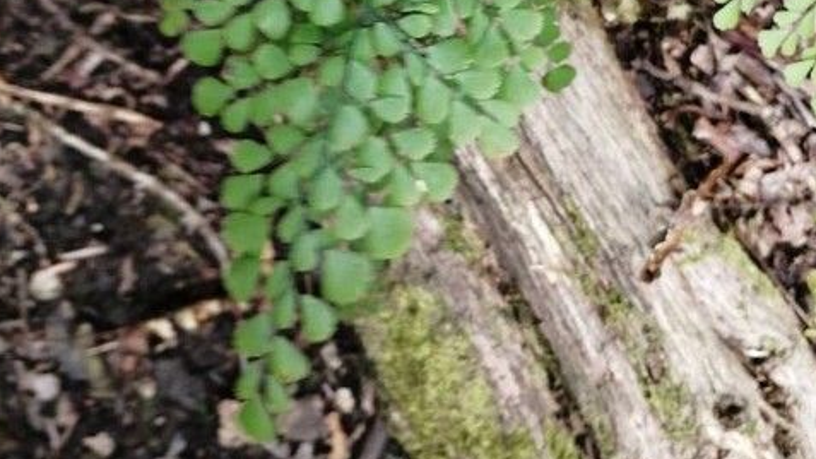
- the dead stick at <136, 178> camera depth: 0.647 m
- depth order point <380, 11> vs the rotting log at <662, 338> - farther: The rotting log at <662, 338>
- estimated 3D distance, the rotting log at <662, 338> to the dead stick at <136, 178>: 0.210 m
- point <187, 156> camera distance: 0.653 m
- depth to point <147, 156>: 0.651 m
